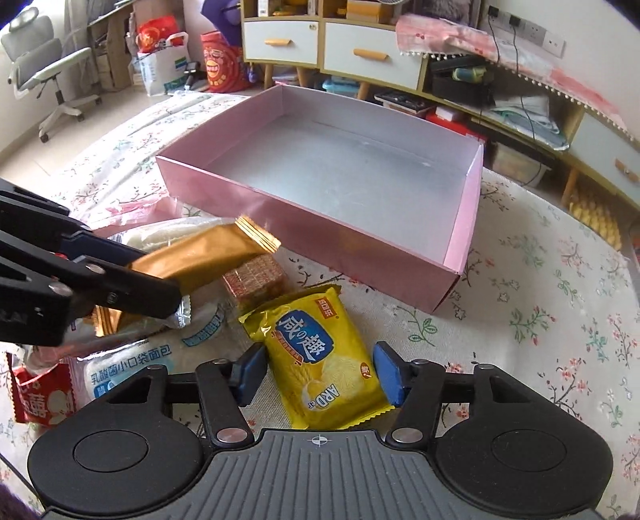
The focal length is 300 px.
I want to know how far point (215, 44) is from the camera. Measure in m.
1.046
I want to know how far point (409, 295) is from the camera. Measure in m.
0.186
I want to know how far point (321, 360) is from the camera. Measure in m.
0.147
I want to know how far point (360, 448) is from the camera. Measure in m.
0.053
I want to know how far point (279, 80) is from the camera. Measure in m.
1.088
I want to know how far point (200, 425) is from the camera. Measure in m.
0.141
